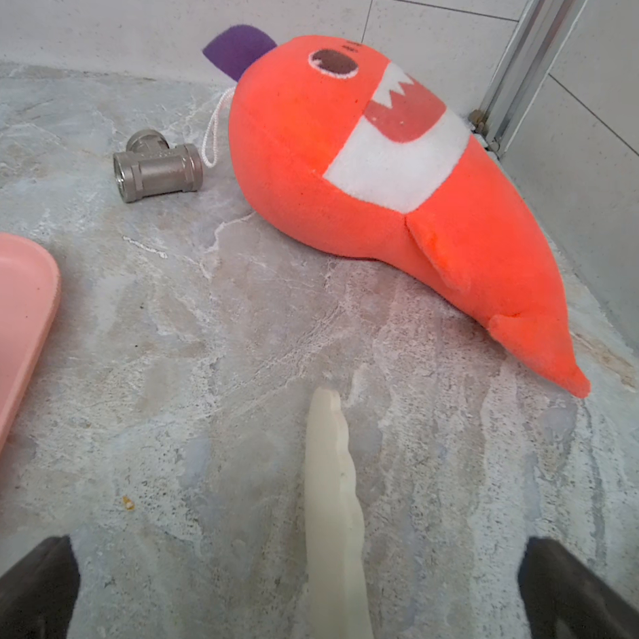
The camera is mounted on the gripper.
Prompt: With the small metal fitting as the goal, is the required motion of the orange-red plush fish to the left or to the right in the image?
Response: Left.

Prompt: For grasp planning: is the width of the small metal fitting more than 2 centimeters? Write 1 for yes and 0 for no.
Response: 1

